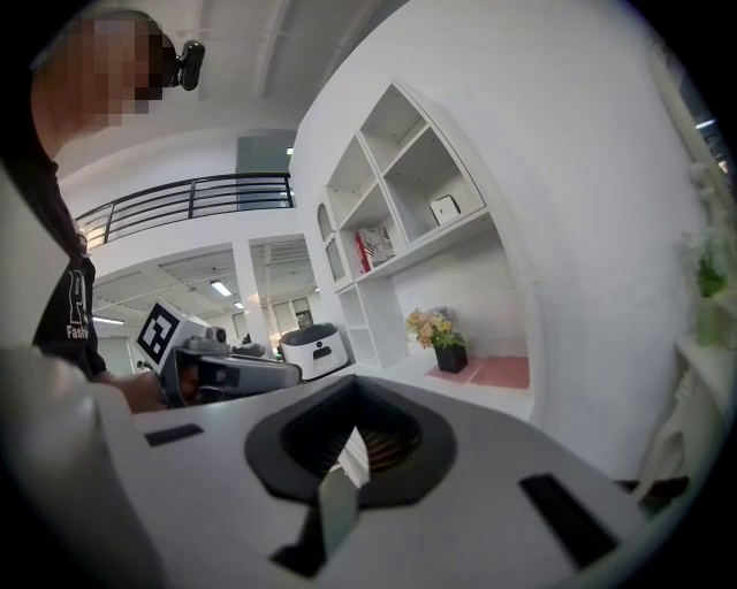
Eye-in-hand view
(1) From this vantage point, how far off is the pack located at (443, 207)?
Options: 0.11m | 1.00m | 0.23m | 0.48m
Solution: 0.48m
(2) is point (516, 369) further away than 0.87m from cam
Options: Yes | No
Solution: No
(3) How much distance separates the camera from point (320, 351)?
Options: 1.43m | 0.77m
Solution: 1.43m
(4) Could you estimate how far point (446, 231) is from the camera?
Options: 0.28m | 0.46m
Solution: 0.46m
(5) Which has the lower depth value, point (260, 247) or point (263, 350)?
Options: point (260, 247) | point (263, 350)
Solution: point (263, 350)
(6) Camera distance of point (357, 336)?
Options: 1.17m | 0.73m | 0.46m
Solution: 1.17m
(7) How far back from the lens is point (230, 328)?
Options: 6.58m | 3.93m | 18.44m | 11.01m
Solution: 3.93m
